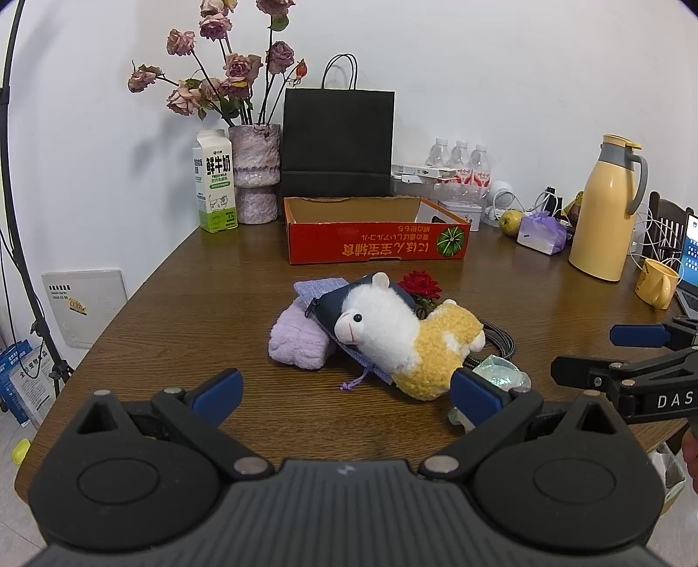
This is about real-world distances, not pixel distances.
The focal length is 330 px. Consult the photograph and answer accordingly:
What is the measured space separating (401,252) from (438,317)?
286mm

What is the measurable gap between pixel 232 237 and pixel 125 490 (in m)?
0.66

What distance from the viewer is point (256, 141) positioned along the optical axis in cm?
64.1

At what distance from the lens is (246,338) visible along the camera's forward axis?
34.5 centimetres

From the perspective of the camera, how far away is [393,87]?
718 millimetres

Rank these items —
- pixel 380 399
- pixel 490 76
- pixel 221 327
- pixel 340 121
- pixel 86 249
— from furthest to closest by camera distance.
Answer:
pixel 86 249
pixel 490 76
pixel 340 121
pixel 221 327
pixel 380 399

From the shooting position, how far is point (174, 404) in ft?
0.28

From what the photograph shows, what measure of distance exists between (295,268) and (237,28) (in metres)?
0.67

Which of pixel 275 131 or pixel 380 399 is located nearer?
pixel 380 399

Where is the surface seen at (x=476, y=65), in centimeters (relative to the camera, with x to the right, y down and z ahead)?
(35.8, -62.4, 69.2)

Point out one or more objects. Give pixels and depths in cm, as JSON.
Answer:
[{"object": "red box", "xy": [374, 240], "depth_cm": 53.0}, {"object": "plush alpaca", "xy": [405, 336], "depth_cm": 24.7}]

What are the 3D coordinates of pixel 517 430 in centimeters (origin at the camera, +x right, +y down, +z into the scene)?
(4.6, 3.8, 7.3)

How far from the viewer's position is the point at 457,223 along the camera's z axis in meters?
0.59

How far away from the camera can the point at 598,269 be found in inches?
21.05

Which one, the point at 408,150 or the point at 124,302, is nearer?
the point at 408,150

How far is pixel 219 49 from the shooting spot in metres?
0.62

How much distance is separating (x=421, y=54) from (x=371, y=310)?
786mm

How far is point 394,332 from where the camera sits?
24.8 cm
